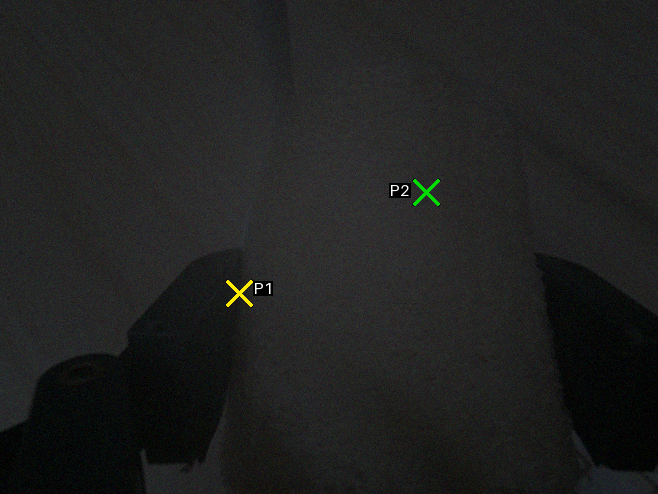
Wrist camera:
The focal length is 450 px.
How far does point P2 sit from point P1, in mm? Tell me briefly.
About 40 mm.
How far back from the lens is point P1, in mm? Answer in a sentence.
The camera is 84 mm from point P1.
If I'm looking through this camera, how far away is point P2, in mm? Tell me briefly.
66 mm, roughly.
